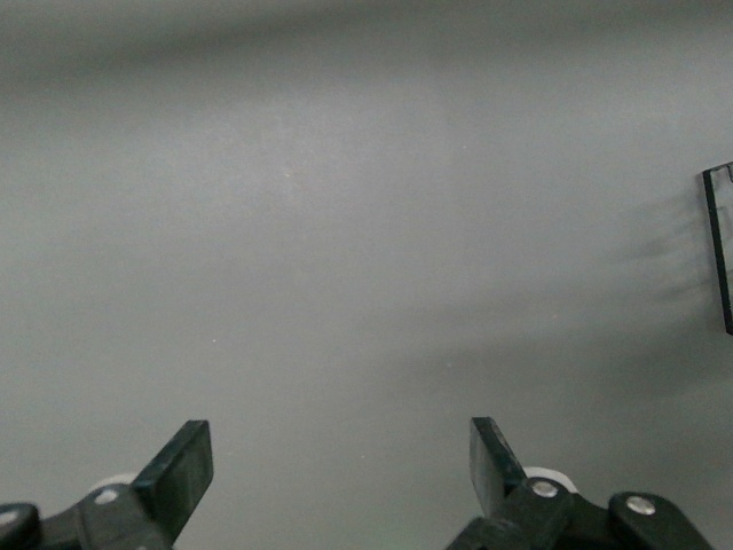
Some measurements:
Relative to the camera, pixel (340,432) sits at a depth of 62.4 centimeters.
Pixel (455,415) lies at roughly 61.6 centimeters from the camera.
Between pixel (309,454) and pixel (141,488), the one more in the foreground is pixel (141,488).
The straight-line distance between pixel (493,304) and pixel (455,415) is 16.4 centimeters.
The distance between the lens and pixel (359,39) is 54.8 centimeters.
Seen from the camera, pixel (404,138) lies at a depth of 56.4 centimeters.
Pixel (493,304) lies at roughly 59.2 centimeters from the camera.
